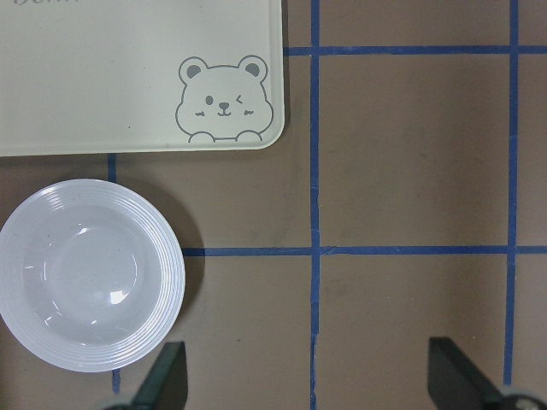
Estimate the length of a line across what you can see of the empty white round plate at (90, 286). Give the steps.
Real size ~ 22.6 cm
Edge pixels: (92, 179), (92, 371)
Apparent size = 371 - 179 = 192 px
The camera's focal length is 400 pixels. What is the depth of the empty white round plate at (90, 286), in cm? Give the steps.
Distance = focal length * real size / apparent size = 400 * 22.6 / 192 = 47.1 cm
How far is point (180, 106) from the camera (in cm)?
47.1
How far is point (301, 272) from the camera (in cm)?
48.3
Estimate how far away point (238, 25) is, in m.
0.467
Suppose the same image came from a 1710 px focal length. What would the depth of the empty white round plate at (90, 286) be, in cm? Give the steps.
Distance = focal length * real size / apparent size = 1710 * 22.6 / 192 = 201.3 cm
